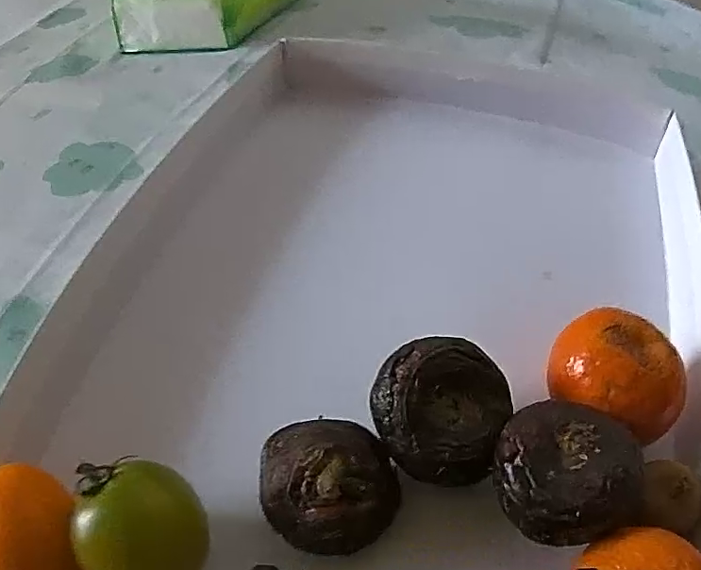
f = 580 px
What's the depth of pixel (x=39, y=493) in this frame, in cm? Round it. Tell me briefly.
It's 13 cm away.
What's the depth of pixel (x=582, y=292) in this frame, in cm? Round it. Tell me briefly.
It's 21 cm away.
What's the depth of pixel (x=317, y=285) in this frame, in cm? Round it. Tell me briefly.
It's 21 cm away.
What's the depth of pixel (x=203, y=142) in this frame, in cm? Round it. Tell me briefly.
It's 25 cm away.
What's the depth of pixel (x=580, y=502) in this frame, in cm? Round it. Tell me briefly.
It's 12 cm away.
